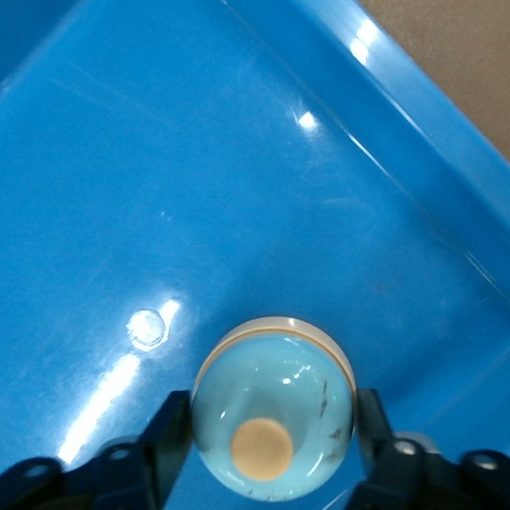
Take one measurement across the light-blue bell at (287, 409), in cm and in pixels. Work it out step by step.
Physical size ≈ 5.7 cm
Edge pixels: (191, 409), (356, 409)
Size in the image = 356 - 191 = 165 px
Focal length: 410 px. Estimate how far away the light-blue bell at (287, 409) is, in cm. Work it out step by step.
Distance from the camera = focal length · physical size / size in the image = 410 · 5.7 / 165 = 14.2 cm
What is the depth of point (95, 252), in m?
0.17
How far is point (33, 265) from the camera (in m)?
0.17
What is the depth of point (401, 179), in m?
0.16
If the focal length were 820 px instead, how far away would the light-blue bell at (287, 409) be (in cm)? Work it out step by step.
Distance from the camera = focal length · physical size / size in the image = 820 · 5.7 / 165 = 28.3 cm
